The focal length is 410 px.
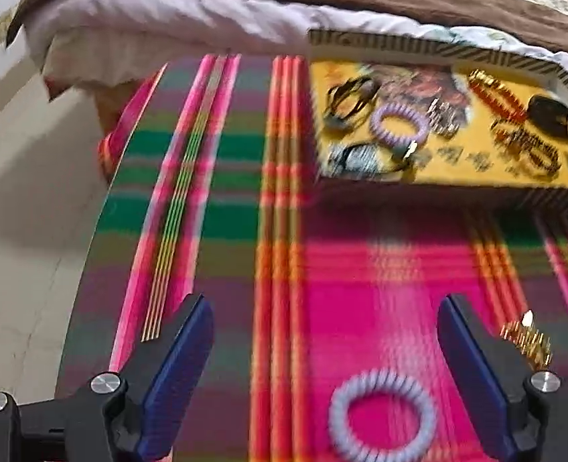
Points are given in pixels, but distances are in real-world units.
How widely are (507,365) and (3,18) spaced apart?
1638 mm

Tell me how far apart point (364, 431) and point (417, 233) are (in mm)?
139

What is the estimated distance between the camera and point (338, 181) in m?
0.255

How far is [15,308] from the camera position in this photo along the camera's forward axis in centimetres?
74.3

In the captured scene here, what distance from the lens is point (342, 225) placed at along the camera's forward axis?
0.889ft

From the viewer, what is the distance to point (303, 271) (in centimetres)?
24.7

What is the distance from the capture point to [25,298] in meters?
0.762

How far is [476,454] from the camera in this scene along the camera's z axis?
0.174m

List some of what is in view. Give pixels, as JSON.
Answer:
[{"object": "lavender coil ring", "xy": [382, 421]}, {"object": "yellow tray", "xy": [467, 175]}]

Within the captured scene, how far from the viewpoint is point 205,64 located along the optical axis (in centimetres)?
39.8

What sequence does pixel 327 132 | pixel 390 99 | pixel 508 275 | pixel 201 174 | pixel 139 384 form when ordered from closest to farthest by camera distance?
1. pixel 139 384
2. pixel 508 275
3. pixel 201 174
4. pixel 327 132
5. pixel 390 99

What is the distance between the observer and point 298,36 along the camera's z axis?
2.027 feet

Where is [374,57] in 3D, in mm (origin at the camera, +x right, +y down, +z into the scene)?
(97, -189, 415)

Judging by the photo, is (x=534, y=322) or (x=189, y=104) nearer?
(x=534, y=322)

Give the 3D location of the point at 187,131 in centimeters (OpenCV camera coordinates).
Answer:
(-8.0, -8.0, 32.7)

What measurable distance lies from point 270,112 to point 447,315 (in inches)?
10.91

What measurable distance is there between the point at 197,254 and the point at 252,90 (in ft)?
0.625
